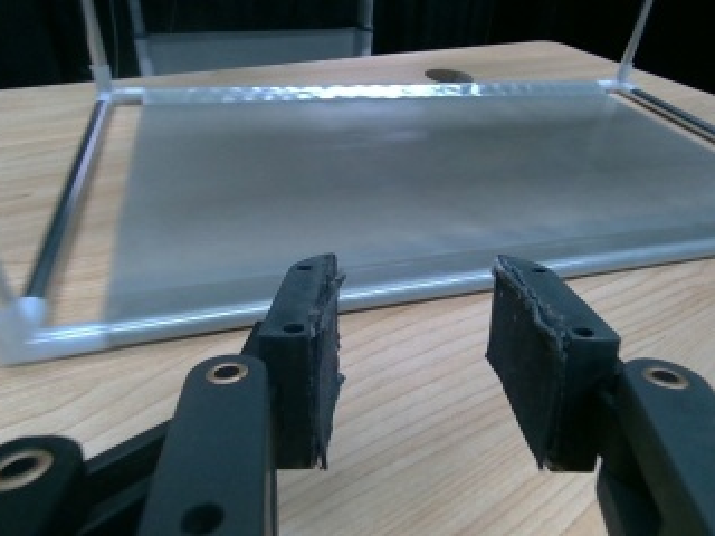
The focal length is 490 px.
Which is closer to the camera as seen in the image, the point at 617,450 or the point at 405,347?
the point at 617,450

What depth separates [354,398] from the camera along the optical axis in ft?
0.574

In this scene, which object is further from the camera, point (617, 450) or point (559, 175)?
point (559, 175)

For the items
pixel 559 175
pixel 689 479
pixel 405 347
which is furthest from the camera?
pixel 559 175

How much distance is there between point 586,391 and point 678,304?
7.70 inches

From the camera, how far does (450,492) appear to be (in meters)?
0.150

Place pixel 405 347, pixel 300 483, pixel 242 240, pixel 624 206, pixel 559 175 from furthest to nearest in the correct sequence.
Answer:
pixel 559 175 > pixel 624 206 > pixel 242 240 > pixel 405 347 > pixel 300 483

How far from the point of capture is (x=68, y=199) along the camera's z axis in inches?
10.25

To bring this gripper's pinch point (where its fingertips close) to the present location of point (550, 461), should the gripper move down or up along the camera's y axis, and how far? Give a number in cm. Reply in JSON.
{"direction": "down", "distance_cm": 2.9}

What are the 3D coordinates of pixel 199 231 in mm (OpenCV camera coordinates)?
(-80, -19, 250)

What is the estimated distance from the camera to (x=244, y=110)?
381 millimetres

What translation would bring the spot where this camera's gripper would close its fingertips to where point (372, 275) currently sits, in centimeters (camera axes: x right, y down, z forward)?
(-0.6, 0.1, 11.7)

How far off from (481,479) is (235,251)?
151 mm

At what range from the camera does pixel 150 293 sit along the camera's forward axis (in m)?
0.211

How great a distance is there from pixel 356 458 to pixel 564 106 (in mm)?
407

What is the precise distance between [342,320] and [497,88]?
346mm

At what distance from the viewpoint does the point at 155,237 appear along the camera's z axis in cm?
24.3

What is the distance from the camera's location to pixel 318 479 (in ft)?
0.496

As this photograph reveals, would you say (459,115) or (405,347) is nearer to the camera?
(405,347)

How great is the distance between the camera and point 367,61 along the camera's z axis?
1.678 ft

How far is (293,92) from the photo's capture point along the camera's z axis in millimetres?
415

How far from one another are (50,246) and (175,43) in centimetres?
149.9

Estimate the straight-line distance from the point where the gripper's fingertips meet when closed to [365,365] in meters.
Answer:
0.085

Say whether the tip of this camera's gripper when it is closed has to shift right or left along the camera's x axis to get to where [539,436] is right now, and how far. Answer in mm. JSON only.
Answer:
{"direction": "right", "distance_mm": 17}

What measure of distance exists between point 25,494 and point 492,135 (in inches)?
14.91

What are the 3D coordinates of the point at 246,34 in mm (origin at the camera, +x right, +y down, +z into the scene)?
(-366, -772, 1608)

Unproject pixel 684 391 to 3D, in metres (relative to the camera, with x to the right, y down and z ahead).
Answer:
(0.044, 0.017, 0.064)
